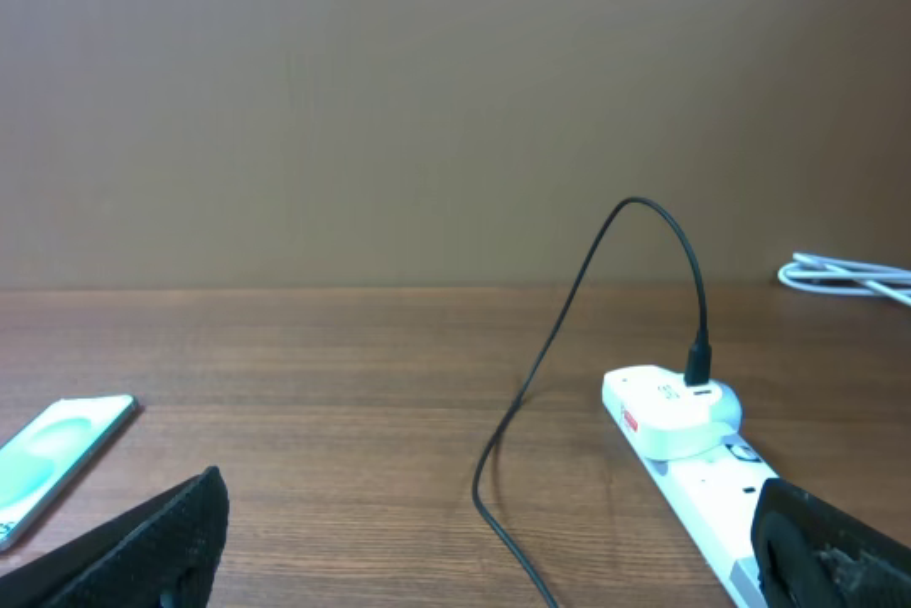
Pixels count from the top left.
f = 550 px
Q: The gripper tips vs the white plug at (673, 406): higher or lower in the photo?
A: lower
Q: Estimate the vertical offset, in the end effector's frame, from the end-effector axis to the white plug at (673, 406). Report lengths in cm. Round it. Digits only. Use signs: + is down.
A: 12
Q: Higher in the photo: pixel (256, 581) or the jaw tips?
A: the jaw tips
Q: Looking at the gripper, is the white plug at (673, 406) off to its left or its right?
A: right
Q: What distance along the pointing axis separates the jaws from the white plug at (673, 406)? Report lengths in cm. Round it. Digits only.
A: 20
